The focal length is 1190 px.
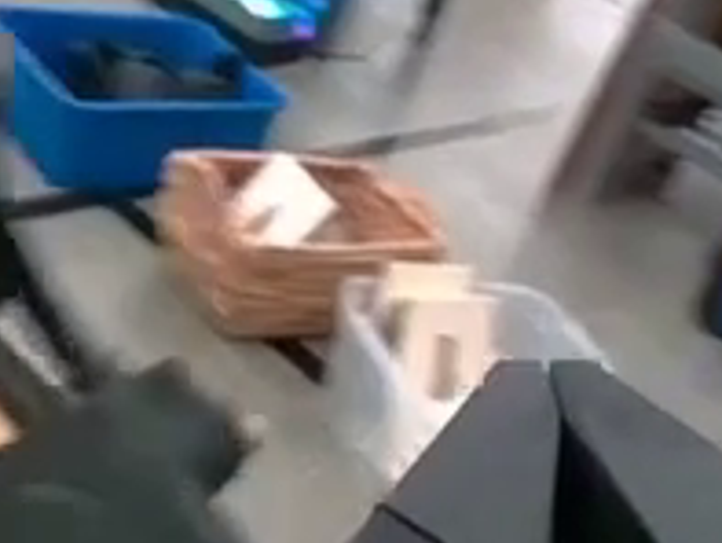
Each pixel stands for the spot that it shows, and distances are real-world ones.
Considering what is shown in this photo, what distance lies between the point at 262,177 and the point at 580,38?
266.2cm

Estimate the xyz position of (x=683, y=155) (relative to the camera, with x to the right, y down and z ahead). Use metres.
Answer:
(0.896, -0.321, 3.266)

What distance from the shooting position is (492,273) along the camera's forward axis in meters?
2.84

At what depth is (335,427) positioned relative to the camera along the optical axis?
82.81 inches

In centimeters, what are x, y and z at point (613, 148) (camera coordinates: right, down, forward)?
(70.6, -34.3, 328.6)

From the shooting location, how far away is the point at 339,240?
7.396 feet

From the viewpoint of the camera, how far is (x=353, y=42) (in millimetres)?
3800

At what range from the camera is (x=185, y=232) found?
87.77 inches

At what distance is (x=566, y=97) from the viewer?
4.04 meters

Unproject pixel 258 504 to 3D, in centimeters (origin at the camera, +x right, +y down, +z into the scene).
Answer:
(-15.6, 35.9, 189.0)

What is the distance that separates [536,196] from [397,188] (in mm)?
926

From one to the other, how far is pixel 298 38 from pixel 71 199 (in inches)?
46.80

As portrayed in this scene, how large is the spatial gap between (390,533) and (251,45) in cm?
334.9

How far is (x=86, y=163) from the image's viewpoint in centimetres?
244.6

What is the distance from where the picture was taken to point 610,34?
4.77 meters

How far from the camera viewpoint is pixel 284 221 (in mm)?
2226
